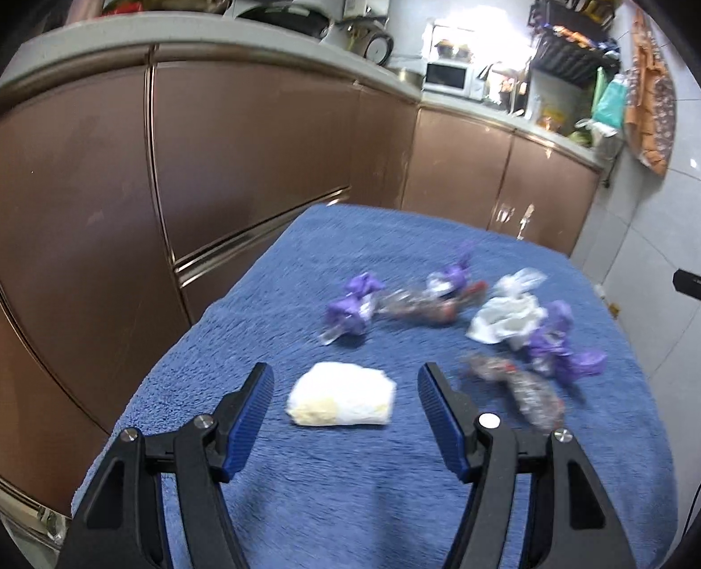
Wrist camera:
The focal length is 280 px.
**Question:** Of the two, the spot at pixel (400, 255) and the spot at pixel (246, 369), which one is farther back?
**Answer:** spot at pixel (400, 255)

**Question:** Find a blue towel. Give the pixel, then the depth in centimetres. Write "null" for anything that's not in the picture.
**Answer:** (395, 506), 12.4 centimetres

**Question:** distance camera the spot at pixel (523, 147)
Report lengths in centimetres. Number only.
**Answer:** 91.3

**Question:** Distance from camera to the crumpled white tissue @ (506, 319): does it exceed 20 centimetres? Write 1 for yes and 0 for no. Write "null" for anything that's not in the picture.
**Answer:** 1

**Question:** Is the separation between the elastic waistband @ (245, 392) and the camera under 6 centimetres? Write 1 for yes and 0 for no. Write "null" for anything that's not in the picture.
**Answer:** null

